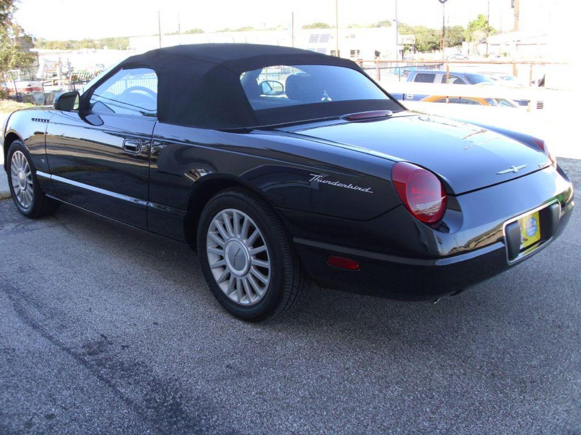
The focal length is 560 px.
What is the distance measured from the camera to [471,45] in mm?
61406

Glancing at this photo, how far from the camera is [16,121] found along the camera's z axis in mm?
5043

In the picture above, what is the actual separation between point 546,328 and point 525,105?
12.7 metres

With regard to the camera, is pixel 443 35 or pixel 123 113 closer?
pixel 123 113

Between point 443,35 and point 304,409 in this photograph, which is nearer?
point 304,409

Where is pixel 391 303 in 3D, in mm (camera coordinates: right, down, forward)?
(615, 529, 3441)

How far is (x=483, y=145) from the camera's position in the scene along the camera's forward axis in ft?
10.0

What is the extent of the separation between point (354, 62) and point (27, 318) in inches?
115

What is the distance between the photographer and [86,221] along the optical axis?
518cm

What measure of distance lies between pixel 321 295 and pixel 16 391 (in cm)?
180

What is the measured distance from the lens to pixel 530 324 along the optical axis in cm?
313

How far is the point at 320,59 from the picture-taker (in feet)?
13.3

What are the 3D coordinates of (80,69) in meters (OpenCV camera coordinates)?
(-11.93, -8.44, 32.00)

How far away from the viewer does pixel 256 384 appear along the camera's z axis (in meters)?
2.60

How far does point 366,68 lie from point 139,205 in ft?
65.7

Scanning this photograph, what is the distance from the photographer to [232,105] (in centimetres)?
330

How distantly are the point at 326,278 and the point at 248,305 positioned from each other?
59cm

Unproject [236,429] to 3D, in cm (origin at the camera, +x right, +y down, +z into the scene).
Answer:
(-22, 86, 229)

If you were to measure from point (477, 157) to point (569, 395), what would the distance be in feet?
3.89

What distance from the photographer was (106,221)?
4176mm

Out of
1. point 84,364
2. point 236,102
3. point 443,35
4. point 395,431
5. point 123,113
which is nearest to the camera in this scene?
point 395,431

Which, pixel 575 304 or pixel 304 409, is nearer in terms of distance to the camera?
pixel 304 409

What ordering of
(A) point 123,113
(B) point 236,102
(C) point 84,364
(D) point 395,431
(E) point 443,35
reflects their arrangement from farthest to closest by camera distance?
(E) point 443,35 > (A) point 123,113 > (B) point 236,102 > (C) point 84,364 > (D) point 395,431
